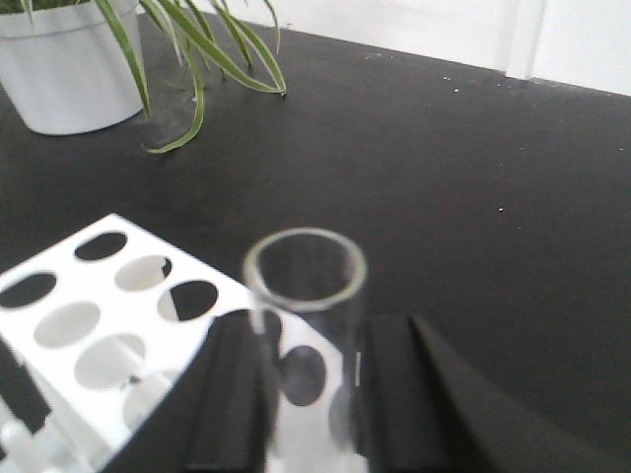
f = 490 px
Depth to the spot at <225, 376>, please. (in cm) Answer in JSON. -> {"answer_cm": 8.8}
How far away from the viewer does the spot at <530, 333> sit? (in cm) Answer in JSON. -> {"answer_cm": 28.7}
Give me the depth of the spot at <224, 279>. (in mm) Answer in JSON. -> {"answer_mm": 201}
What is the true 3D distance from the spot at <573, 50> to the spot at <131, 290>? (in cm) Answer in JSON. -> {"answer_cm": 55.2}
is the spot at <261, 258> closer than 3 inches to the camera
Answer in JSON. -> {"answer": false}
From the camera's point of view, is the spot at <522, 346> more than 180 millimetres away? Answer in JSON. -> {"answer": true}
